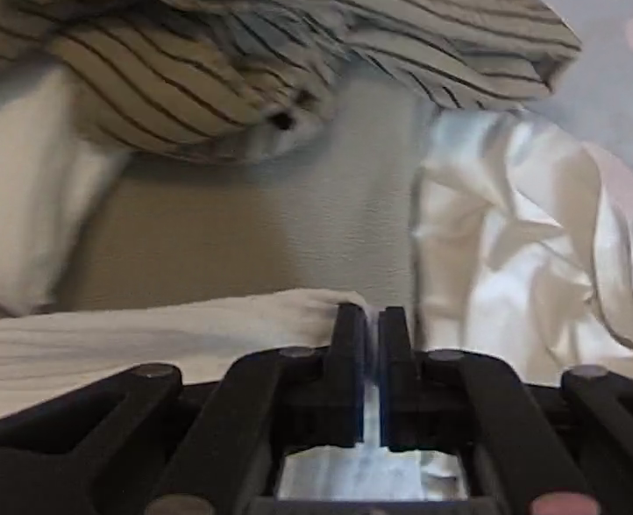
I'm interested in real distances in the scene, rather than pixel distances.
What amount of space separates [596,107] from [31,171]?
1.208ft

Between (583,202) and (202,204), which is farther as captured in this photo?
(583,202)

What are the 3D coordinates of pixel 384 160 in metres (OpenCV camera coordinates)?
(0.032, -0.046, 0.311)

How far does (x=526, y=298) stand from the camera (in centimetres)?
32.5

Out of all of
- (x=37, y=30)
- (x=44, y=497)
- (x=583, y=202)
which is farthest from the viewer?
(x=583, y=202)

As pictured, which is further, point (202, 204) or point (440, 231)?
point (440, 231)

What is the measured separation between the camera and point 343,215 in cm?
29.4

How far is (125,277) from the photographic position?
28.0 centimetres

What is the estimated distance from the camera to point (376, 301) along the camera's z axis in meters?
0.285

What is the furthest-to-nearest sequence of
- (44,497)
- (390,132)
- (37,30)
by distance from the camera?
1. (390,132)
2. (37,30)
3. (44,497)

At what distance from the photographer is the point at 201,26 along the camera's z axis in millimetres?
258

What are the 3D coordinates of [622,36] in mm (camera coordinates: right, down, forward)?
(249, -176, 473)

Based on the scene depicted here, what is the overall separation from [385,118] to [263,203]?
8.0 cm

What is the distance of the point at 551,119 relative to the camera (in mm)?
416

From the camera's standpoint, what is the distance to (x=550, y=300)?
324 mm

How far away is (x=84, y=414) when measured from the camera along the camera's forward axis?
0.083 m

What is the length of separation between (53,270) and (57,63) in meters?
0.089

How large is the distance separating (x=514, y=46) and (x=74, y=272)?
0.821ft

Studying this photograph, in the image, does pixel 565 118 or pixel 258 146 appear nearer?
pixel 258 146

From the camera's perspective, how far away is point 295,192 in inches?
11.47

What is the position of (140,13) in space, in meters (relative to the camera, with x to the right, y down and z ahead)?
(-0.076, -0.100, 0.258)

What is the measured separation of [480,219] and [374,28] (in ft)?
0.383
